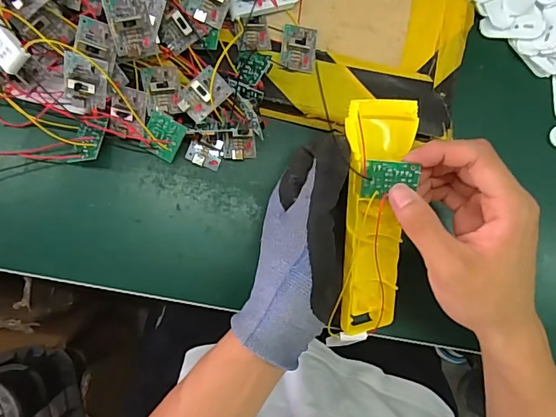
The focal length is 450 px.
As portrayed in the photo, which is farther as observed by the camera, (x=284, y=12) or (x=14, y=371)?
(x=14, y=371)

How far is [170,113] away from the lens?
313 mm

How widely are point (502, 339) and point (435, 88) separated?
190 mm

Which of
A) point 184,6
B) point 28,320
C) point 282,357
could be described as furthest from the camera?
point 28,320

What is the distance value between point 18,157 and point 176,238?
0.127 m

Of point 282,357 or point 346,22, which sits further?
point 346,22

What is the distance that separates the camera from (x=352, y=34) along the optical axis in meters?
0.344

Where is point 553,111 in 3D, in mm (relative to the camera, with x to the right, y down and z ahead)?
(231, -82, 370)

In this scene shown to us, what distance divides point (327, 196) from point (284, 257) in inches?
1.79

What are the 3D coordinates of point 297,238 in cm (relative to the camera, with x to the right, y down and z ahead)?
(1.2, 1.8, 26.4)

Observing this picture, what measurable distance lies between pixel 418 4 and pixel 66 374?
52.3 cm

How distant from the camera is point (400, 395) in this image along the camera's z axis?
1.501ft

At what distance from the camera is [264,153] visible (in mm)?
345

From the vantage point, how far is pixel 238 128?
32.9 cm

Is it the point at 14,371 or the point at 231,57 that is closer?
the point at 231,57

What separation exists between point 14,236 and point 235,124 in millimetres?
179

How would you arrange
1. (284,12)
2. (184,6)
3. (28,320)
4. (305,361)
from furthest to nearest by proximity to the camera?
1. (28,320)
2. (305,361)
3. (284,12)
4. (184,6)

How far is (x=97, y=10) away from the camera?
0.918 ft

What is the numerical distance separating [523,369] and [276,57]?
270 millimetres

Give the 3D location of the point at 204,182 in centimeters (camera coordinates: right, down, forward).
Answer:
(-5.5, -2.0, 33.8)

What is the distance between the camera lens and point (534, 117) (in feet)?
1.227

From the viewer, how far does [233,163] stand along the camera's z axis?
340 millimetres

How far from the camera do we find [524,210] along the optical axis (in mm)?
254
